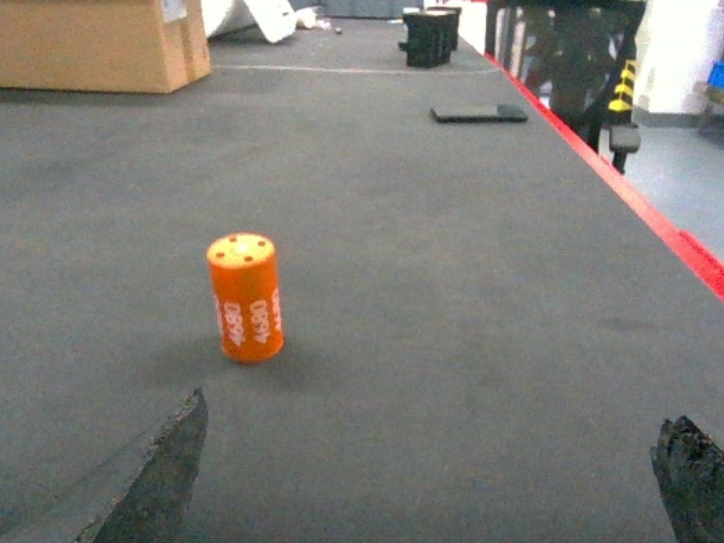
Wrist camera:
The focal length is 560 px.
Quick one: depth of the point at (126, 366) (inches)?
The camera is 15.4 inches from the point at (126, 366).
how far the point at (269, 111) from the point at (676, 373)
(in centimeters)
About 87.6 centimeters, straight-line.
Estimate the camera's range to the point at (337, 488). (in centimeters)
The depth is 30.7 centimeters.
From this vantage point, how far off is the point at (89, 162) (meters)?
Estimated at 0.791 meters.
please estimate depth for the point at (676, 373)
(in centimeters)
About 39.5 centimeters from the camera.
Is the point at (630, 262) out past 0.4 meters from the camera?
yep
